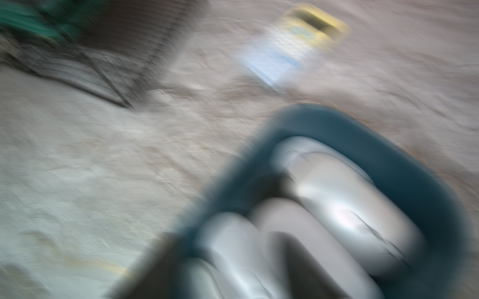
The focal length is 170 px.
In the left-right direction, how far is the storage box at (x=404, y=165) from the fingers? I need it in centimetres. Right: 15.4 centimeters.
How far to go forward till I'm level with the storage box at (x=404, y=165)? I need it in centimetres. 6.4 centimeters.
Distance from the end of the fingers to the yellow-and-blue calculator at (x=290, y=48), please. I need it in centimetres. 27.2 centimeters.
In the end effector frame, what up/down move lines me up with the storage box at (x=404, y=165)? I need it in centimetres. Up: 0.8 centimeters.
